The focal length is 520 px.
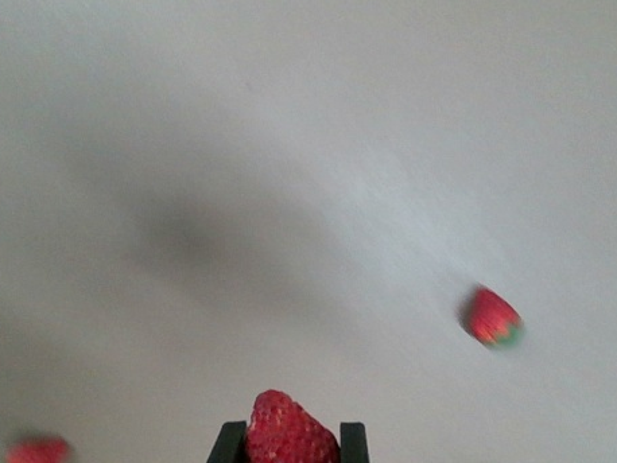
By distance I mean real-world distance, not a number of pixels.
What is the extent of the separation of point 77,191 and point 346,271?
0.180 m

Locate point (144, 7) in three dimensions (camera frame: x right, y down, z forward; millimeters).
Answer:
(-100, -137, 329)

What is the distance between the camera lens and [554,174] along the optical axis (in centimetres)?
33.0

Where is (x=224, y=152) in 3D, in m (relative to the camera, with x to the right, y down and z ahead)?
(-0.053, -0.049, 0.335)

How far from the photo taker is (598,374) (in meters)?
0.339

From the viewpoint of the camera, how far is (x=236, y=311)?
0.342 m

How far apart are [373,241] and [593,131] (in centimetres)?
15.6

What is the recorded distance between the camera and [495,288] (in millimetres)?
337

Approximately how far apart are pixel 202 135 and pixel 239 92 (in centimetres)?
3.5

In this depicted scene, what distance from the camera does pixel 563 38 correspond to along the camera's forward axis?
12.72 inches

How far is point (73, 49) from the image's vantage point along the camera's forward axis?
0.332 meters

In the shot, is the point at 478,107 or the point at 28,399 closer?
the point at 478,107

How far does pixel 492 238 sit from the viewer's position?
33.4 cm

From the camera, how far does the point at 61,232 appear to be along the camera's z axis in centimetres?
34.1

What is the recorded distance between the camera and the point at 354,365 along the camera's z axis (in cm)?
34.3

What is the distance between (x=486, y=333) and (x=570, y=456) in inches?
4.46

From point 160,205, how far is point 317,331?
130 mm

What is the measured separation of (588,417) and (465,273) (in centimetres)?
13.4

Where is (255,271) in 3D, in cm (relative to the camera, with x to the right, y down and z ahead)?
(-3.4, 2.6, 34.0)
